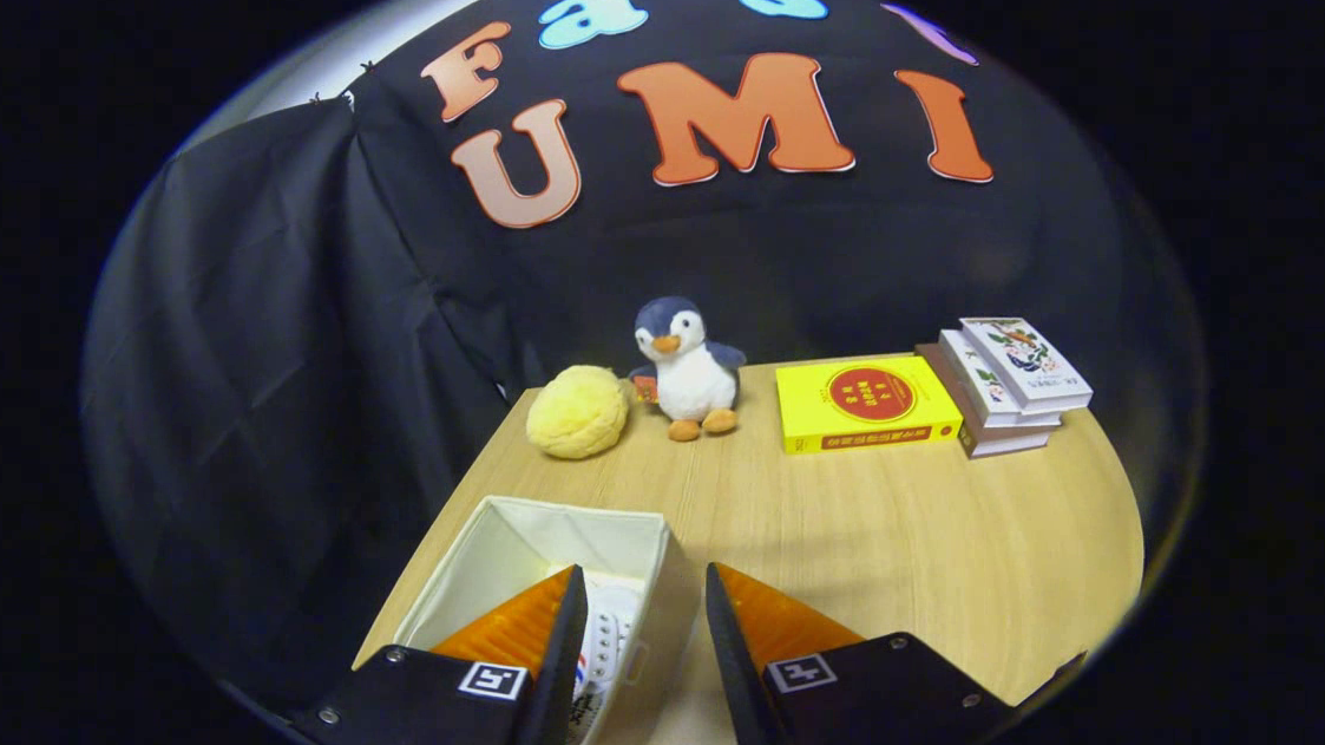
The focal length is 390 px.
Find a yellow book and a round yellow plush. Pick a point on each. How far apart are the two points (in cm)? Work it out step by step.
Yellow book: at (867, 404), depth ≈ 48.2 cm
Round yellow plush: at (578, 412), depth ≈ 58.5 cm
Gap in the image plane ≈ 41.6 cm
Depth gap = 58.5 - 48.2 = 10.3 cm
Total distance = √(gap in the image plane² + depth gap²) = √(41.6² + 10.3²) = 42.9 cm
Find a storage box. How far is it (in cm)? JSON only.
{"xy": [531, 551], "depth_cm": 40.2}
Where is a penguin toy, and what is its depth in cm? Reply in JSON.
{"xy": [687, 368], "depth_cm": 56.9}
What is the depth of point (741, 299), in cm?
75.6
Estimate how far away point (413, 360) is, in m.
0.982
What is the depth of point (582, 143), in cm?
58.8
